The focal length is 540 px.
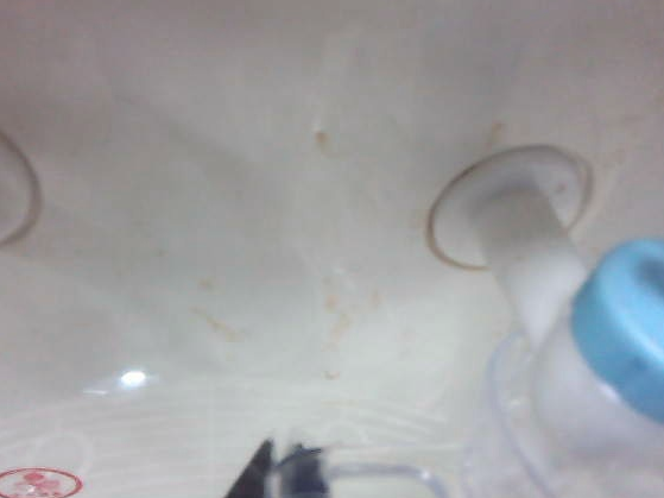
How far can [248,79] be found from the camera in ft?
0.265

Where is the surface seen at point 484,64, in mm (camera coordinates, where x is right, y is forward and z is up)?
(24, 85, 29)

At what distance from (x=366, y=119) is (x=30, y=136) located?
0.052 meters

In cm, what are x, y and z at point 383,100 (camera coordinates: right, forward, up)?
(0.8, 8.7, 2.4)

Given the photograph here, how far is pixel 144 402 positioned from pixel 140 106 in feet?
0.283

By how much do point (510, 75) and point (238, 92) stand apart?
4.4 centimetres

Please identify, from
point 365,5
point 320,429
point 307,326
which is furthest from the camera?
point 320,429

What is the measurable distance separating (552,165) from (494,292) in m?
0.038

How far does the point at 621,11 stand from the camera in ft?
0.269

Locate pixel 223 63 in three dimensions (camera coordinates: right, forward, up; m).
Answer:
(-0.016, 0.079, 0.027)

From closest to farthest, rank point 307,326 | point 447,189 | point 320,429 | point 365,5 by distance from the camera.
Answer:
1. point 365,5
2. point 447,189
3. point 307,326
4. point 320,429

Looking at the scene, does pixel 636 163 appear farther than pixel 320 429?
No

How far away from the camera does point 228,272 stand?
11.0cm

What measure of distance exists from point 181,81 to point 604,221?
0.090 m

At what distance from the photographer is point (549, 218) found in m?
0.100

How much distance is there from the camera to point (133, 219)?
0.316 feet

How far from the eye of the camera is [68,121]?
8.1cm

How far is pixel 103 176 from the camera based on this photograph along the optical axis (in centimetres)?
8.9

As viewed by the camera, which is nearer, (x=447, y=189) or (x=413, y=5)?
(x=413, y=5)

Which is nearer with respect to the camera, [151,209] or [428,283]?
[151,209]

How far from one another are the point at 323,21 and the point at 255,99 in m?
0.016

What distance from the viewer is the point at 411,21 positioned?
0.078m

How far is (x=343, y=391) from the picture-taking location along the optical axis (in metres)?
0.152
